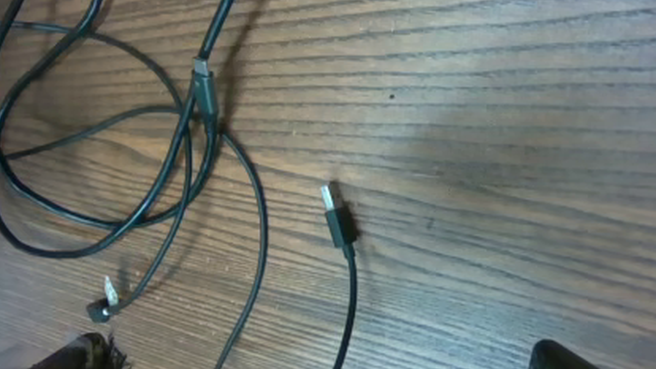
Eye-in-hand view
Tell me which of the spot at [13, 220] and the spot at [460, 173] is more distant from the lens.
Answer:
the spot at [13, 220]
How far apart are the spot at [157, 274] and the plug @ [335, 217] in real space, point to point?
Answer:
12.6 centimeters
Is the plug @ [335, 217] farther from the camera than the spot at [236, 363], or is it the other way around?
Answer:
the spot at [236, 363]
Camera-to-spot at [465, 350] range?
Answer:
24.7 centimeters
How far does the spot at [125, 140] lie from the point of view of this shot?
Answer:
29.7 centimeters
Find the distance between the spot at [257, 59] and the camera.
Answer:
25.7 centimeters
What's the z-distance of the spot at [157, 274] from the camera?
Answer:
30.8 centimeters
